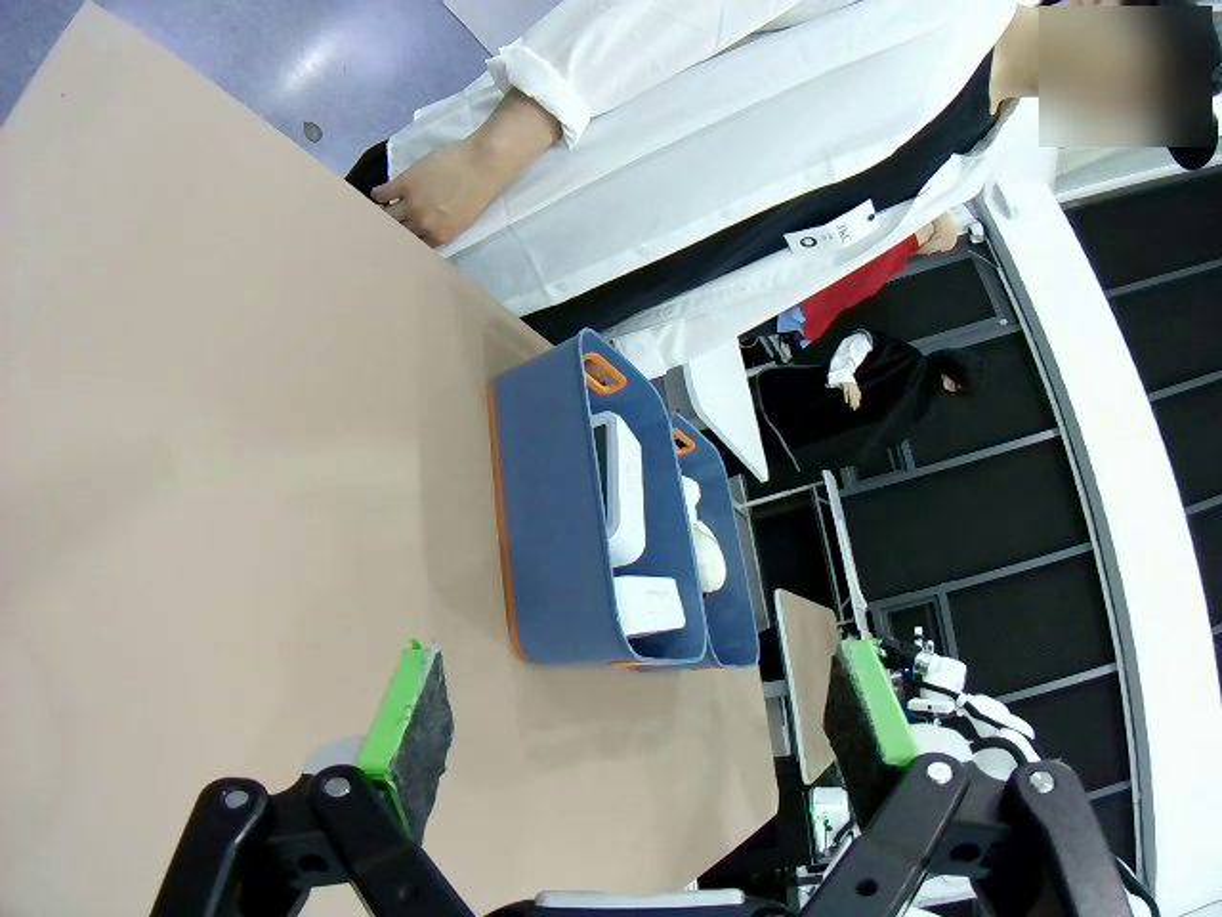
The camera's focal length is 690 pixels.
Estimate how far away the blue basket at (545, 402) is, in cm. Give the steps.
True span ≈ 25.4 cm
Edges: (572, 340), (612, 664)
Span in the image = √((612 − 572)² + (664 − 340)²) = 326 px
Depth = focal length × true span ÷ span in the image = 690 × 25.4 ÷ 326 = 53.8 cm
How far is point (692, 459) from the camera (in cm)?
86.6
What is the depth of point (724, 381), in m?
1.616
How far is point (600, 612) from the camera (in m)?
0.477
